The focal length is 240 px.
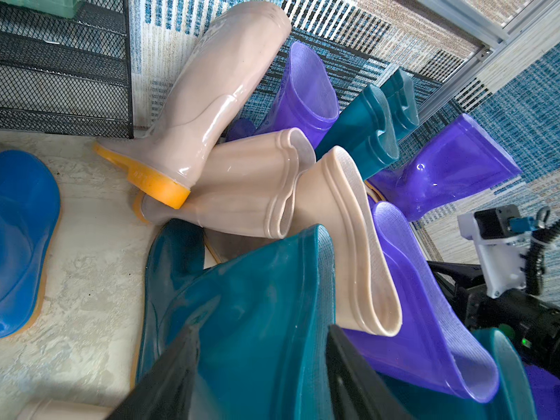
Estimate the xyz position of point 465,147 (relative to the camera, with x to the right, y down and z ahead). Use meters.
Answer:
(0.415, -0.132, 0.557)

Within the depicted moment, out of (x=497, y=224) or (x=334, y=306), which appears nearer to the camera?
(x=334, y=306)

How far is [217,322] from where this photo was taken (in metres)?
0.207

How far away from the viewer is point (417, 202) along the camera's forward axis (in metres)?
0.661

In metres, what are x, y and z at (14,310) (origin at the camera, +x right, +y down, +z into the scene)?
(-0.279, 0.099, 0.229)

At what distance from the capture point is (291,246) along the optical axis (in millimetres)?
222

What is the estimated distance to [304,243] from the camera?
216 mm

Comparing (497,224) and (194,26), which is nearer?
(497,224)

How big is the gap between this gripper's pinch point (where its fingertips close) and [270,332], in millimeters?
88

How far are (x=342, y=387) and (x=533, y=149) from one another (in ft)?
2.544

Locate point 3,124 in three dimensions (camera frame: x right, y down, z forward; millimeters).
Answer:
(-445, -128, 342)

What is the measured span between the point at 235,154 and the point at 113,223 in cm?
23.3

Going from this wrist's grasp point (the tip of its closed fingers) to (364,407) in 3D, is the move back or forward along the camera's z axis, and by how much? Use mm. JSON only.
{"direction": "back", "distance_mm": 29}

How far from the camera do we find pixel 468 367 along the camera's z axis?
193 millimetres

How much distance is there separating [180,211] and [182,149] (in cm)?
7.8

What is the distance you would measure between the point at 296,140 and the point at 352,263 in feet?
0.474

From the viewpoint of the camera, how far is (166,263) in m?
0.309

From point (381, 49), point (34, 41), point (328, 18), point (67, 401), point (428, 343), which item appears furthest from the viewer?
point (381, 49)

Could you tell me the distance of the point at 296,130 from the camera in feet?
0.899

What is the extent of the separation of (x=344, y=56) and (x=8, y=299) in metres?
0.648

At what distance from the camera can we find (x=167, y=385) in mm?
62

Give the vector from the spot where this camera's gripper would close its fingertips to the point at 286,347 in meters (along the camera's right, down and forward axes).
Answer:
(0.010, 0.040, 0.067)

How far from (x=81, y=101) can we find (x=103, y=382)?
16.11 inches

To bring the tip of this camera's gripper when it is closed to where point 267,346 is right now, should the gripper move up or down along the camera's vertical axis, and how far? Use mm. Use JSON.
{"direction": "down", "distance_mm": 43}

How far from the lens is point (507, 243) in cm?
27.7

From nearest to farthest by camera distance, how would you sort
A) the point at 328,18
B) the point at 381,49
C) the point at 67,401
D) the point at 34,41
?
the point at 67,401, the point at 34,41, the point at 328,18, the point at 381,49

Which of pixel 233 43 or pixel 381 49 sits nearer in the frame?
pixel 233 43
